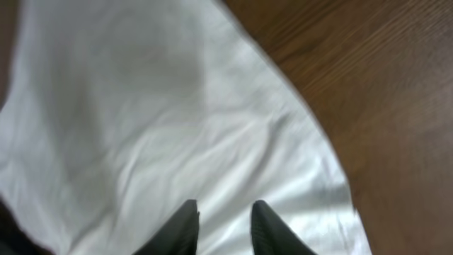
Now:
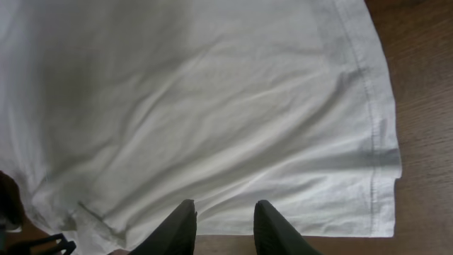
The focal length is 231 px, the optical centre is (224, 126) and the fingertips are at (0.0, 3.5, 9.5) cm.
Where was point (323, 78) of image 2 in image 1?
[255, 129]
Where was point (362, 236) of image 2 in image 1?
out of view
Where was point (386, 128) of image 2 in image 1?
[329, 165]
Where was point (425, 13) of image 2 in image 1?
[321, 55]
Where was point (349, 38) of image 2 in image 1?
[263, 91]
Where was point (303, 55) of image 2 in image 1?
[231, 113]
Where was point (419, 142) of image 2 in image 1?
[365, 174]
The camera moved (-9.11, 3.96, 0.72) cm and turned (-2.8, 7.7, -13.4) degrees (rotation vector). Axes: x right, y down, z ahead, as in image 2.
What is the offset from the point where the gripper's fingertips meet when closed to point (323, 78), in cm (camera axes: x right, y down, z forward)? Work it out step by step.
Match in image 1: (255, 129)
Lens distortion: small
Without the rotation = (255, 129) rotated by (2.8, -7.7, 13.4) degrees = (224, 121)
Shift in x = 224 - 323 = -99 px
Pixels from centre = 224 - 224 = 0 px
Depth = (focal length * move right - pixels from centre * move ahead) / shift = (231 * (-9.11) - 0 * 0.72) / (-99) = (-2104.41 - 0) / (-99) = -2104.41 / (-99) = 21.3 cm
Right of the camera = (x - centre x) * depth / focal length = (323 - 224) * 21.3 / 231 = 9.1 cm
Down from the camera = (y - centre y) * depth / focal length = (78 - 126) * 21.3 / 231 = -4.4 cm
From the fingertips = (right, down, depth) - fingertips = (9.1, -4.4, 21.3) - (0.0, 3.5, 9.5) = (9.1, -7.9, 11.8) cm
Between the fingers? no
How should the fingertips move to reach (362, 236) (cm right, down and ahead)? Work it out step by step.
Match in image 1: out of view, so can't triangulate
Depth ~ 24.6 cm
Right of the camera ~ 14.9 cm
Down from the camera ~ 11.9 cm
From the fingertips = (right, down, depth) - fingertips = (14.9, 11.9, 24.6) - (0.0, 3.5, 9.5) = (14.9, 8.4, 15.1) cm
Between the fingers? no
